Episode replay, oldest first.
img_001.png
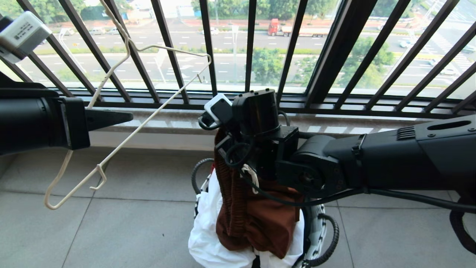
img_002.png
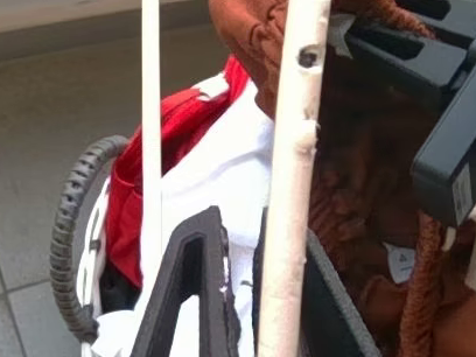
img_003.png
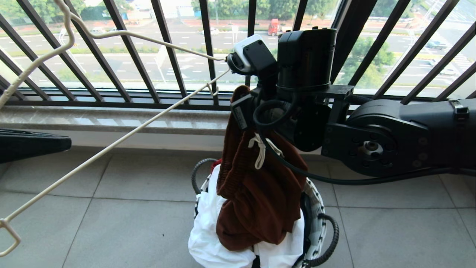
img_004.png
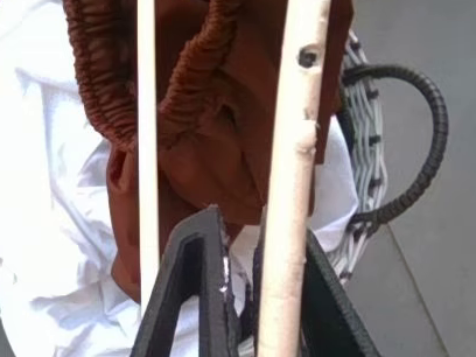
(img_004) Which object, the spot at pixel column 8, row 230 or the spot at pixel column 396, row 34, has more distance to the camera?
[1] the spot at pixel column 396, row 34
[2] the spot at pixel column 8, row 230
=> [1]
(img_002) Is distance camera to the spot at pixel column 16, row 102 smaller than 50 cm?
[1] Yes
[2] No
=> [2]
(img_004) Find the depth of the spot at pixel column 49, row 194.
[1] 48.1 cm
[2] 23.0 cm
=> [1]
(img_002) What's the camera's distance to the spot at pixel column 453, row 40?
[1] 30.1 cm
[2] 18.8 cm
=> [1]
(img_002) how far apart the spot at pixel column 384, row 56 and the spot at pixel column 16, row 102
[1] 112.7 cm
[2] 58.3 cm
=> [2]
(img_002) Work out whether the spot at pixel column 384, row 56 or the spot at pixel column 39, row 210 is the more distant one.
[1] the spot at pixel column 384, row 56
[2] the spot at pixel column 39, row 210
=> [2]
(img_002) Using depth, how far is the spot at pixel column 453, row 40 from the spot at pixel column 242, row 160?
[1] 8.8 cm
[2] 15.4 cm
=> [2]
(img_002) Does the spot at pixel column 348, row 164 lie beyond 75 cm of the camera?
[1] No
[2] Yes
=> [1]
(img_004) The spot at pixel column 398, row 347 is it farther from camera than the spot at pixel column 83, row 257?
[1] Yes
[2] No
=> [1]
